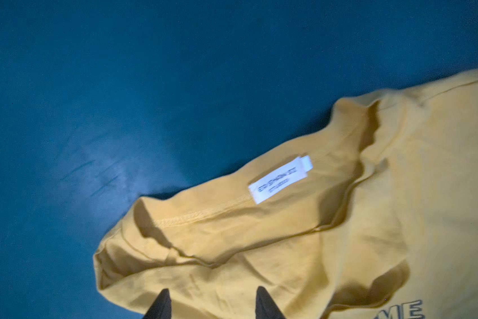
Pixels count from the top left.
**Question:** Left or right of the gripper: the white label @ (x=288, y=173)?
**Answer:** To reach the white label @ (x=288, y=173), the hand has to go right.

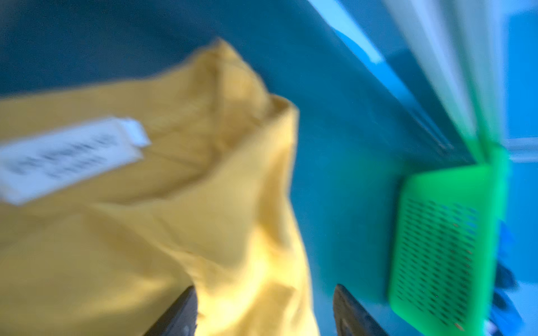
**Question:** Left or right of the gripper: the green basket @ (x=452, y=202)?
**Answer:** To reach the green basket @ (x=452, y=202), the hand has to go right.

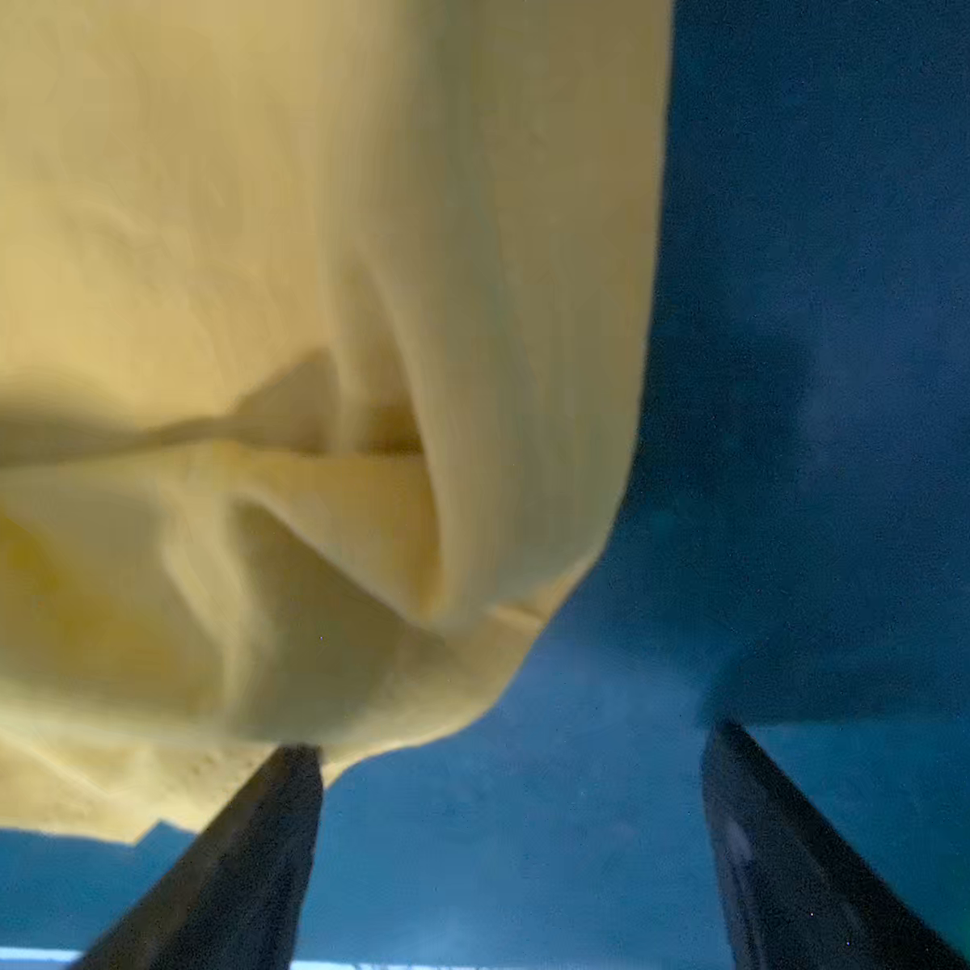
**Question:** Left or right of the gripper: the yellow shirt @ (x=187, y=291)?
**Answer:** To reach the yellow shirt @ (x=187, y=291), the hand has to go left.

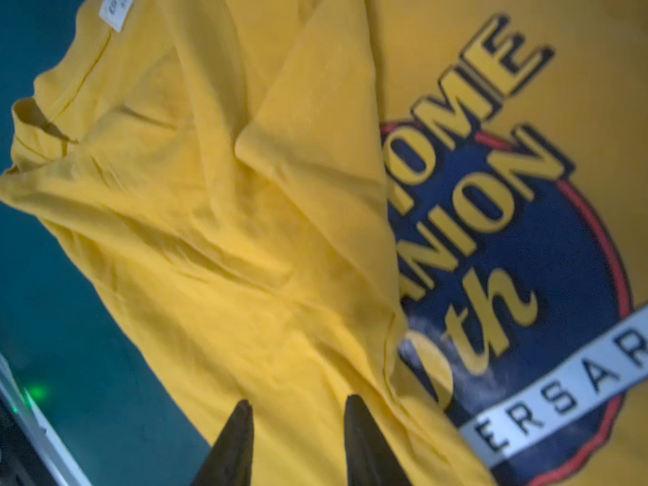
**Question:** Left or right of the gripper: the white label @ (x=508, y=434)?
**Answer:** To reach the white label @ (x=508, y=434), the hand has to go right.

